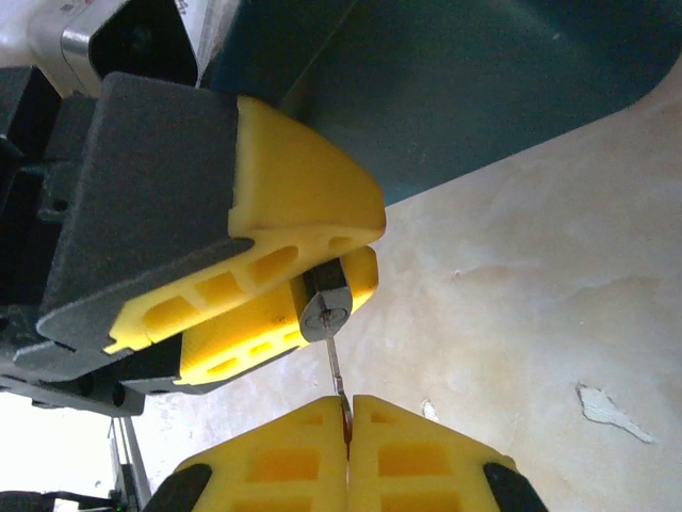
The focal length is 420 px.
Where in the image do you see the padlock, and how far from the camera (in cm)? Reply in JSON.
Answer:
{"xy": [327, 302], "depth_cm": 10.3}

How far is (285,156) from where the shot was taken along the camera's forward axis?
0.09m

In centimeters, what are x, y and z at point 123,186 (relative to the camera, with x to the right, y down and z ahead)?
(-4.1, -1.4, 7.9)

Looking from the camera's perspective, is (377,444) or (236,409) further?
(236,409)

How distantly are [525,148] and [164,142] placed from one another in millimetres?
98

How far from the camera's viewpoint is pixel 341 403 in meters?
0.09

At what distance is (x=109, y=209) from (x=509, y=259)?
10.2cm

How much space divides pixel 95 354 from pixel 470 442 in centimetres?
7.2

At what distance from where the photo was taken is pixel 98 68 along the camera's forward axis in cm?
11.8

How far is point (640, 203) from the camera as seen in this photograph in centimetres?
9.4

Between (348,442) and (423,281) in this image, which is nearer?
(348,442)

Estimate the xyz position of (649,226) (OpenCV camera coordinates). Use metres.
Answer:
(0.068, -0.008, 0.092)

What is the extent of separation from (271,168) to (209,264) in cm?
2.4

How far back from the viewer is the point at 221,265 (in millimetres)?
78

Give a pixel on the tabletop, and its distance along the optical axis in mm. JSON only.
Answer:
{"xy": [554, 300], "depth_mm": 107}

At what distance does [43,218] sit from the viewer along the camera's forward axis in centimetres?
9.0

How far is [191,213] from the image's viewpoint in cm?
7.8

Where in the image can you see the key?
(336, 368)

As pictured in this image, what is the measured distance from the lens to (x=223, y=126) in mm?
87

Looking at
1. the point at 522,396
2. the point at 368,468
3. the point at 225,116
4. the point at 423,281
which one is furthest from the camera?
the point at 423,281
